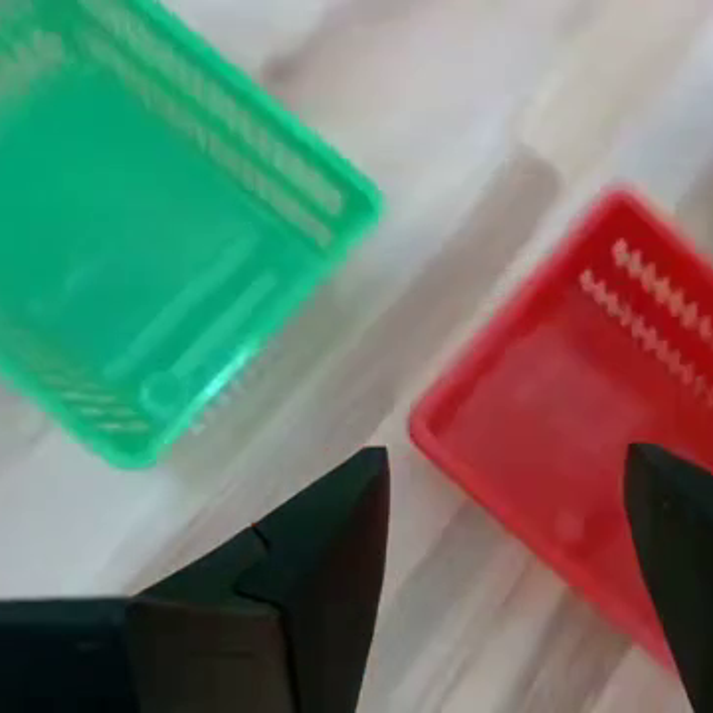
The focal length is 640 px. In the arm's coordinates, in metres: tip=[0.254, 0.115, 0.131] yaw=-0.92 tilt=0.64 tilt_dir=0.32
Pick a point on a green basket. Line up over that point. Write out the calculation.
Green basket: pixel (66, 177)
Spot straight below the gripper: (387, 506)
Gap right in the image: about -0.125 m
Gap up in the image: about 0.119 m
Image right, in the arm's axes = (cos(yaw), sin(yaw)) = (cos(-0.92), sin(-0.92)) = (0.606, -0.796)
Image up, in the arm's axes = (-sin(yaw), cos(yaw)) = (0.796, 0.606)
Move = gap right * image right + gap up * image up = -0.125 * (0.606, -0.796) + 0.119 * (0.796, 0.606) = (0.019, 0.172) m
Goal = tip + move = (0.254, 0.115) + (0.019, 0.172) = (0.273, 0.287) m
Length of the move = sqrt(0.019^2 + 0.172^2) = 0.173 m
Lined up before the move (within 0.02 m)? 0.173 >= 0.02, so no
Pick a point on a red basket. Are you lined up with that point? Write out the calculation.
Red basket: pixel (628, 353)
Spot straight below the gripper: (387, 506)
Gap right in the image: about 0.102 m
Gap up in the image: about 0.064 m
Image right, in the arm's axes = (cos(yaw), sin(yaw)) = (cos(-0.92), sin(-0.92)) = (0.606, -0.796)
Image up, in the arm's axes = (-sin(yaw), cos(yaw)) = (0.796, 0.606)
Move = gap right * image right + gap up * image up = 0.102 * (0.606, -0.796) + 0.064 * (0.796, 0.606) = (0.113, -0.042) m
Goal = tip + move = (0.254, 0.115) + (0.113, -0.042) = (0.367, 0.073) m
Length of the move = sqrt(0.113^2 + (-0.042)^2) = 0.121 m
Lined up (within 0.02 m)? 0.121 >= 0.02, so no
